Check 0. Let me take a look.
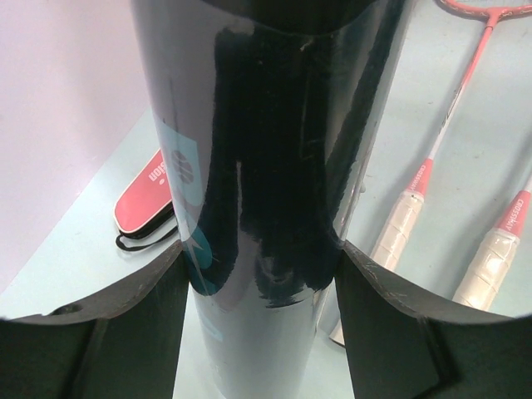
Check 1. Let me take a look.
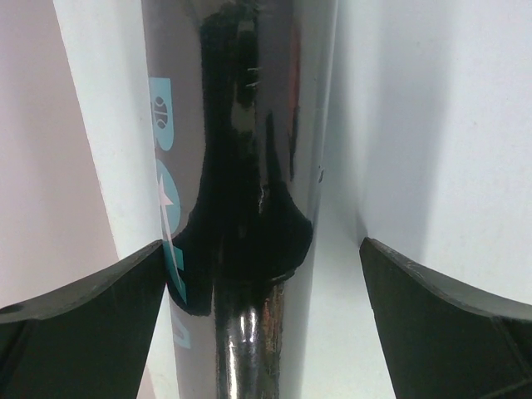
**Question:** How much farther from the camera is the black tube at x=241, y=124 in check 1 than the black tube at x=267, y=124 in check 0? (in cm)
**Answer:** 2.2

